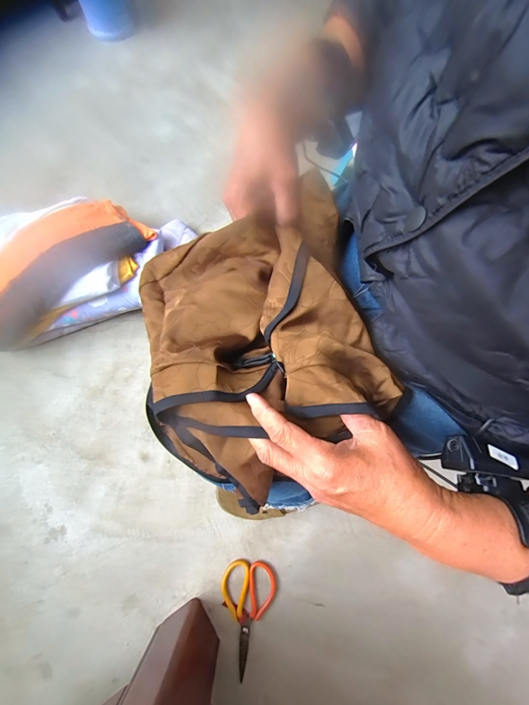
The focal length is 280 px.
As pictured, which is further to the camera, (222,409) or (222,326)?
(222,326)

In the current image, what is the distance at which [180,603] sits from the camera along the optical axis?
59.0 cm

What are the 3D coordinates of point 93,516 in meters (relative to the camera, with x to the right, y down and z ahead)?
(-0.380, 0.365, 0.632)

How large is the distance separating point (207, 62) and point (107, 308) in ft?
3.358

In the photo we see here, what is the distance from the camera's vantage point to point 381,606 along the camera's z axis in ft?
1.975

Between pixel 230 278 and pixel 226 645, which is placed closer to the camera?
pixel 230 278

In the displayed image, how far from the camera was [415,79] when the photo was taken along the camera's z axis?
0.141m

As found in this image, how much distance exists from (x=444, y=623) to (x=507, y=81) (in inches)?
34.46

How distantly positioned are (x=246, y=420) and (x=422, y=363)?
0.549ft

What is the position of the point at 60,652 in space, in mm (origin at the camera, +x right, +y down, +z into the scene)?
(-407, 598, 566)

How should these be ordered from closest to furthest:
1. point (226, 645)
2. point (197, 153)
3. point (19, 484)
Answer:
point (226, 645) → point (19, 484) → point (197, 153)

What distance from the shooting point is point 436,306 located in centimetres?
17.0

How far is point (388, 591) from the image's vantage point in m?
0.608

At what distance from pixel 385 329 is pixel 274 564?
0.596m

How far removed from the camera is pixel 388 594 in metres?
0.607

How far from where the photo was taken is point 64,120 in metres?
0.809

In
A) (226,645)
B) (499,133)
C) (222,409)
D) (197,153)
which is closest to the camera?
(499,133)

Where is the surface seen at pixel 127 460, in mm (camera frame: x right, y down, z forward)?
(-319, 253, 664)

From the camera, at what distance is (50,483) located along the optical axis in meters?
0.646

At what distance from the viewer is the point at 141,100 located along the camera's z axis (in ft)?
3.198

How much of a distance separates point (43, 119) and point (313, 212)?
0.971 m

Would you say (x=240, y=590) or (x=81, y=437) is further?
(x=81, y=437)

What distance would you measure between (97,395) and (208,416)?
58.0 cm
